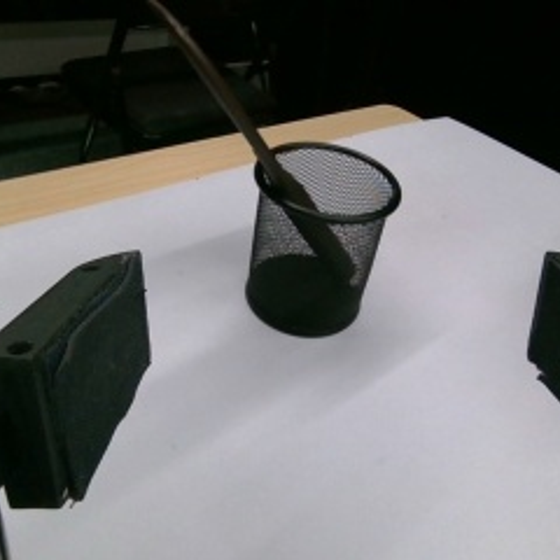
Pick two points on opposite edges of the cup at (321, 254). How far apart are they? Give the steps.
True size ≈ 12.6 cm
Edge pixels: (315, 334), (330, 145)
Size in the image = √((330 − 315)² + (334 − 145)²) = 190 px
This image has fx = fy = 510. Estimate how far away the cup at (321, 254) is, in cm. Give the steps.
Depth = focal length × true size / size in the image = 510 × 12.6 / 190 = 33.8 cm
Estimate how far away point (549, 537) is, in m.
0.260
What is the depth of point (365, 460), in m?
0.278
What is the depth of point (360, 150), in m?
0.566
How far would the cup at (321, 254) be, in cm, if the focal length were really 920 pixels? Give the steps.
Depth = focal length × true size / size in the image = 920 × 12.6 / 190 = 61.0 cm
